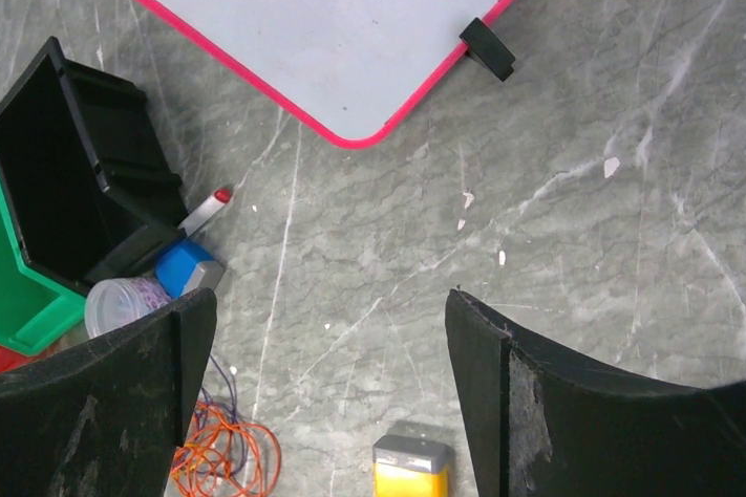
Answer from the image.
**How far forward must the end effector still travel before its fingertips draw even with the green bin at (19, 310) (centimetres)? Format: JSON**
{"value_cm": 15.8}

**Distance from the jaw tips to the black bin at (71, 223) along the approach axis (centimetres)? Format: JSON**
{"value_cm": 19.3}

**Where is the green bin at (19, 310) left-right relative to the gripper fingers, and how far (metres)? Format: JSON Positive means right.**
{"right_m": -0.325}

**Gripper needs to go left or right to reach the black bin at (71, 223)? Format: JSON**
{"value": "left"}

